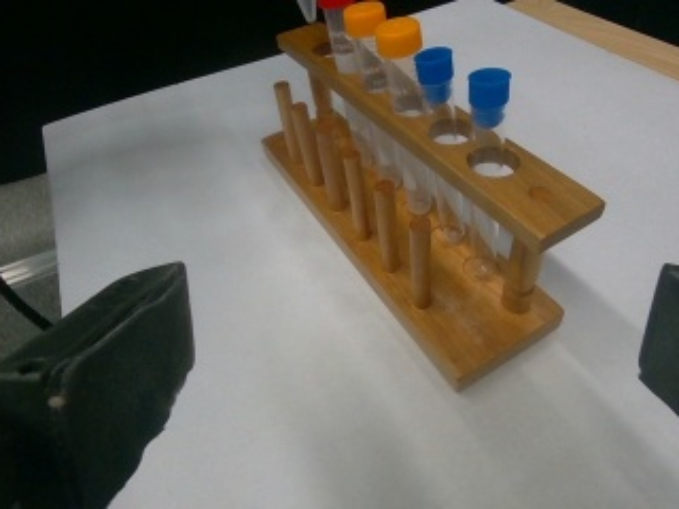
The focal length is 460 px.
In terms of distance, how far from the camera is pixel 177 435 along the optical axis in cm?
22.0

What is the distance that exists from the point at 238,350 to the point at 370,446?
0.087m

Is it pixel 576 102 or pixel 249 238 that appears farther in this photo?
pixel 576 102

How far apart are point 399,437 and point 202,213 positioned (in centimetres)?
20.8

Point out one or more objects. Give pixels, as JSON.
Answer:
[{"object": "wooden rack", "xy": [429, 200]}]

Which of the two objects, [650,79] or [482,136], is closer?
[482,136]

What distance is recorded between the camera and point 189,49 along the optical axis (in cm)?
108.9

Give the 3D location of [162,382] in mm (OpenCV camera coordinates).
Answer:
(-29, 21, 77)

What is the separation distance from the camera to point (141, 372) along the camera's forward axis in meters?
0.071

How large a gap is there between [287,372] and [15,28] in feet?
3.772

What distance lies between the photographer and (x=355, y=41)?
232 millimetres

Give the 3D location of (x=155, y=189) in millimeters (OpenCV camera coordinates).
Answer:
(-137, -49, 356)

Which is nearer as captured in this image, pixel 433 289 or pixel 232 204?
pixel 433 289

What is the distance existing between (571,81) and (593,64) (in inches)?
1.57

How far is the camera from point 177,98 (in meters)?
0.452

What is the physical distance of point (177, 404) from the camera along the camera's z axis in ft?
0.759

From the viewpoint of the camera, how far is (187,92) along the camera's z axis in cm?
45.9

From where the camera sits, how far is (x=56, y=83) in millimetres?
1107
